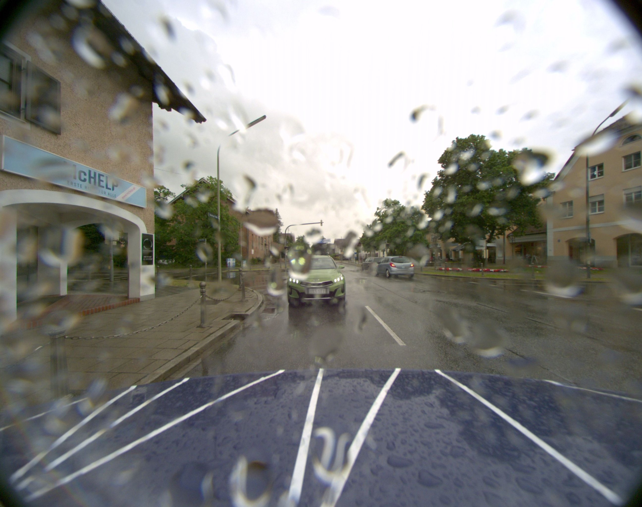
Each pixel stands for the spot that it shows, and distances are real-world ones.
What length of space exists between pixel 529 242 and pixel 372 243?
103ft

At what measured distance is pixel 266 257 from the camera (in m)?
54.0

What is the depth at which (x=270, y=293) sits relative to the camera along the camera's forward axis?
10.2 meters

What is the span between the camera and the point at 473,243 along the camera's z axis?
912 inches

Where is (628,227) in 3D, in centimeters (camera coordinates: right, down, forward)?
(2468, -233, 1818)

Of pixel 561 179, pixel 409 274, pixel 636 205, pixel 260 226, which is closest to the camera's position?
pixel 409 274

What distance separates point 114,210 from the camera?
5977 mm

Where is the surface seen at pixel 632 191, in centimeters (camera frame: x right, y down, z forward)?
(2472, -515, 1794)

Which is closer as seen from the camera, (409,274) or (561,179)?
(409,274)

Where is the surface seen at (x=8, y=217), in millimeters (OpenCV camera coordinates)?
(-5982, -728, 4297)

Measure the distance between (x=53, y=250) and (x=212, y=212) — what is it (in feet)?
76.3

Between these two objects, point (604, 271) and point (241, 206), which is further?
point (241, 206)

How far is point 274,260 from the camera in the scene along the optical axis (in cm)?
5269

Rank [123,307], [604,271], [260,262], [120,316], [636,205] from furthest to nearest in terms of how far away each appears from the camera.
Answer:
[260,262], [636,205], [604,271], [123,307], [120,316]

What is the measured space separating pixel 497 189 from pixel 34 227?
27.2 meters

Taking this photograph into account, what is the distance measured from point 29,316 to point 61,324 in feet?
3.42

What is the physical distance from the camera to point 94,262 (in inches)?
1114

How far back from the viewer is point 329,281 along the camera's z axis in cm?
680

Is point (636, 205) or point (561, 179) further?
point (561, 179)

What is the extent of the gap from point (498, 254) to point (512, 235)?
7.40 m

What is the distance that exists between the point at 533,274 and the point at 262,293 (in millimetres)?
19783

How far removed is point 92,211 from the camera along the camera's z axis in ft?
17.8

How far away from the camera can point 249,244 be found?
43091 mm
